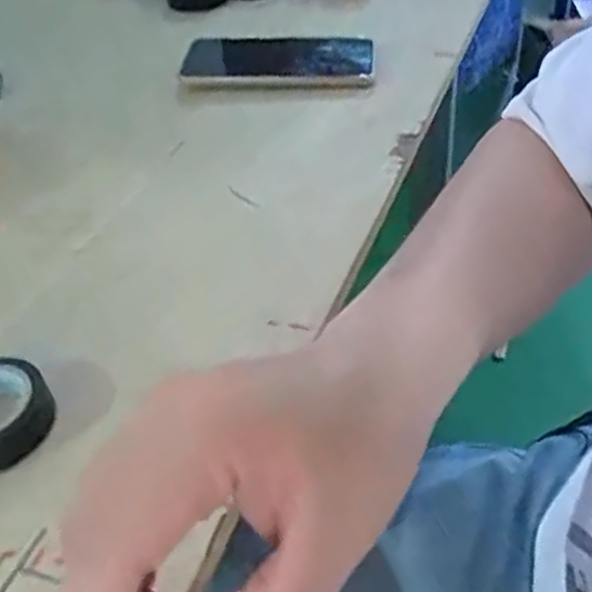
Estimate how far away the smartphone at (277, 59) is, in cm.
62.1
